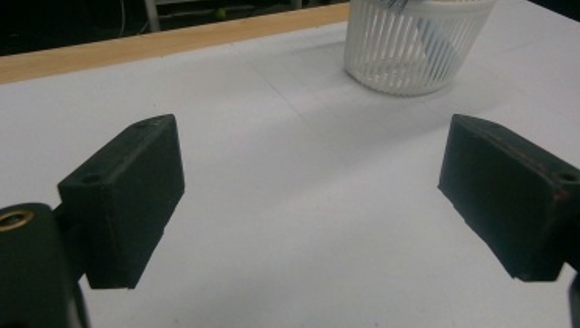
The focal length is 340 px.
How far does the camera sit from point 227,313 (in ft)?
0.584

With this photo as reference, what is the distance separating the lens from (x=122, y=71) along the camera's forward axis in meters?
0.330

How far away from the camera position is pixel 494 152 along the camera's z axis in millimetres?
83

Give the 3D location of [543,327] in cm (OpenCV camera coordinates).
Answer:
(14.0, 9.0, 18.5)

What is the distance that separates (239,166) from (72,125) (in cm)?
14.0

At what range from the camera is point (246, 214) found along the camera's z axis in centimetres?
22.3

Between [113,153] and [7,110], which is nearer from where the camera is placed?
[113,153]

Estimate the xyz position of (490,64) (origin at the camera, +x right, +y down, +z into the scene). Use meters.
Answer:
(0.243, -0.120, 0.402)

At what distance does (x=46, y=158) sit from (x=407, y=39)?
29.8 cm

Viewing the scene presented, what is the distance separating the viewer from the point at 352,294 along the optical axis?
0.191 metres

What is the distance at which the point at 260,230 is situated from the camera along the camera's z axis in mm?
216

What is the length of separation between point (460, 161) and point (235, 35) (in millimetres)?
407

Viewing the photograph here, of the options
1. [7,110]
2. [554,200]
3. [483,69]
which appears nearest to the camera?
[554,200]

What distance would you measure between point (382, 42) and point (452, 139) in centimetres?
22.9

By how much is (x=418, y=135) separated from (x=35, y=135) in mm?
309

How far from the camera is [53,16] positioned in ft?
4.261

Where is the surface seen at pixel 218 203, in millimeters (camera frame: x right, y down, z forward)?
(-48, 26, 228)

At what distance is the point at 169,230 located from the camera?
8.27 inches

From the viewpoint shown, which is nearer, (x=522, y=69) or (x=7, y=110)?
(x=7, y=110)

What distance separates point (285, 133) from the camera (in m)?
0.284

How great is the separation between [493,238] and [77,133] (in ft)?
0.930

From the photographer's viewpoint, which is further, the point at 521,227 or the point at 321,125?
the point at 321,125

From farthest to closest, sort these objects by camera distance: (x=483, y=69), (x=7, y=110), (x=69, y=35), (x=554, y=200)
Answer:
(x=69, y=35) → (x=483, y=69) → (x=7, y=110) → (x=554, y=200)
